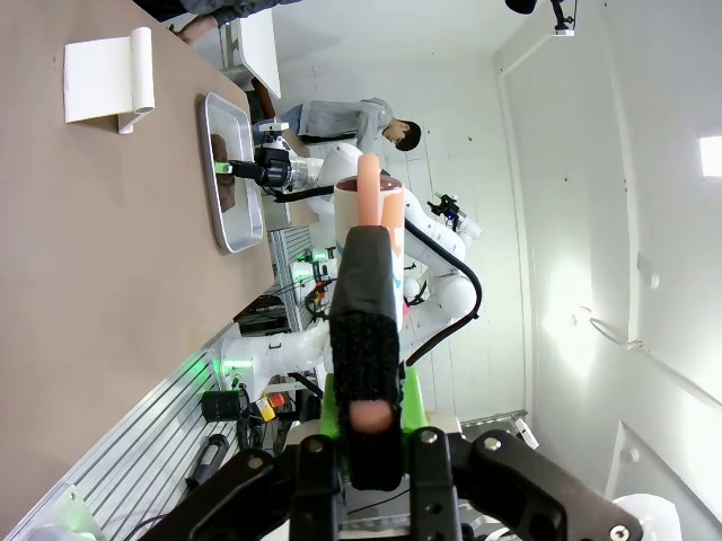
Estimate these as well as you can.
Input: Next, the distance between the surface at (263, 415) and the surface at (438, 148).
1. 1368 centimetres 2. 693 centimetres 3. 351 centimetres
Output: 3. 351 centimetres
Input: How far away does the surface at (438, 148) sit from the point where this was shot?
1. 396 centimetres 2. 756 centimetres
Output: 1. 396 centimetres
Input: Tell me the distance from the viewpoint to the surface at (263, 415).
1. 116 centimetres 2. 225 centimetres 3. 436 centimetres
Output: 1. 116 centimetres
